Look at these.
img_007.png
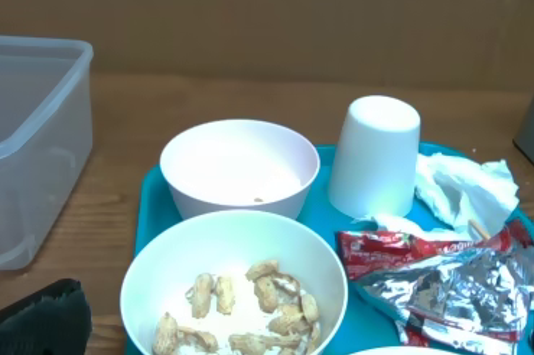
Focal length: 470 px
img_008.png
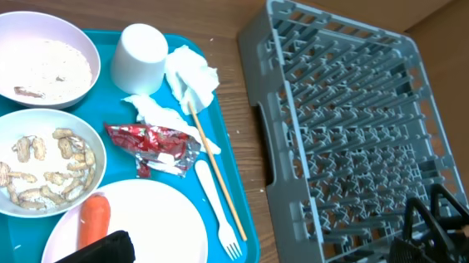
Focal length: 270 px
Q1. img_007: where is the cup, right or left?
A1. right

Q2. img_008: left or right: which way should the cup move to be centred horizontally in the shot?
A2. right

